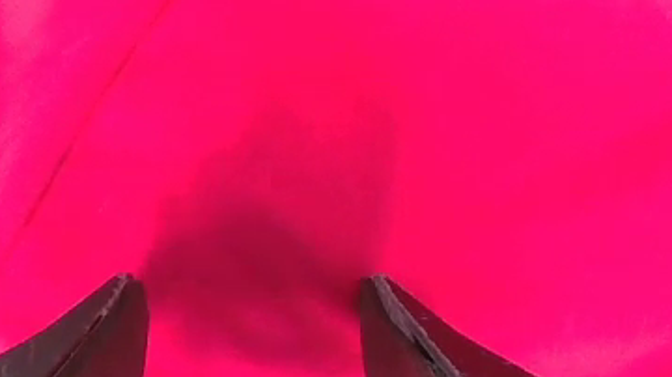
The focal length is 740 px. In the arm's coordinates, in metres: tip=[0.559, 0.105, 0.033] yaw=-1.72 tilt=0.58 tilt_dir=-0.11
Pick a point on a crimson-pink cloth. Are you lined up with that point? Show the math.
Crimson-pink cloth: at (247, 27)
Where the gripper would land: (248, 290)
Gap right in the picture ≈ -0.001 m
Gap up in the picture ≈ 0.052 m
Picture right, in the arm's axes = (cos(yaw), sin(yaw)) = (cos(-1.72), sin(-1.72)) = (-0.149, -0.989)
Picture up, in the arm's axes = (-sin(yaw), cos(yaw)) = (0.989, -0.149)
Move = gap right × picture right + gap up × picture up = -0.001 × (-0.149, -0.989) + 0.052 × (0.989, -0.149) = (0.052, -0.007) m
Target = tip + move = (0.559, 0.105) + (0.052, -0.007) = (0.611, 0.098) m
Distance to move = √(0.052² + (-0.007)²) = 0.052 m
Lined up (within 0.02 m)? 0.052 ≥ 0.02, so no
